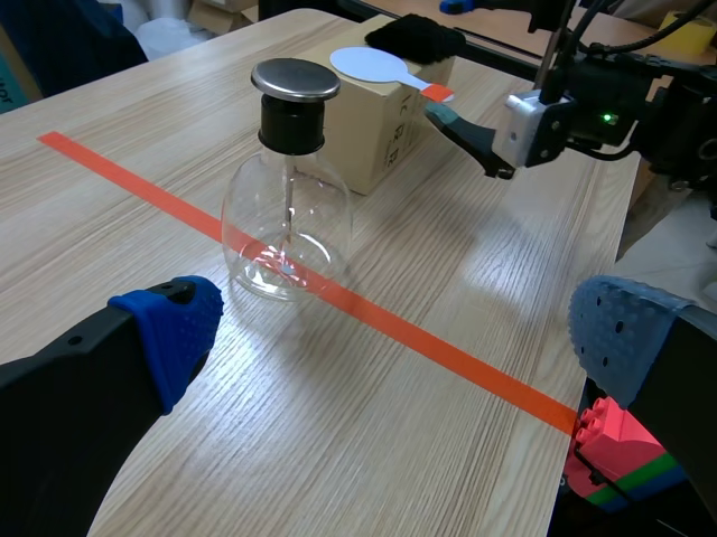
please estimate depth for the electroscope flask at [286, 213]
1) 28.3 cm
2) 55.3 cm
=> 1)
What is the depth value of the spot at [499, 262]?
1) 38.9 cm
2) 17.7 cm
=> 1)
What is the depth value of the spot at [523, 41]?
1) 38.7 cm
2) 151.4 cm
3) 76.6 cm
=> 3)
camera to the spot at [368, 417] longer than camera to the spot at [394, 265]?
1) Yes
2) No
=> 2)
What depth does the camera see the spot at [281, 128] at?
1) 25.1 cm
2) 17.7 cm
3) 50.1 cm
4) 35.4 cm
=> 1)
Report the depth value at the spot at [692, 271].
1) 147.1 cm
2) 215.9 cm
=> 1)
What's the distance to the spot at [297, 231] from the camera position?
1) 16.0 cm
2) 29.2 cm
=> 2)
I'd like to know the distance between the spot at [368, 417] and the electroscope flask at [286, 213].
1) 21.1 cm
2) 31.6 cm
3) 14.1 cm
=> 3)
